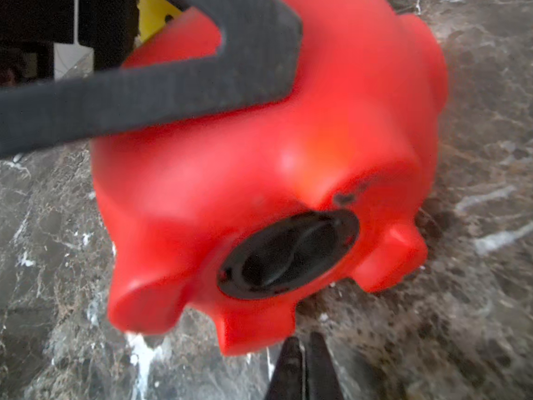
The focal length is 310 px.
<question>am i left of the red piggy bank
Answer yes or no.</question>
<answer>No.</answer>
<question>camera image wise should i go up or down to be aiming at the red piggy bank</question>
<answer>Up.</answer>
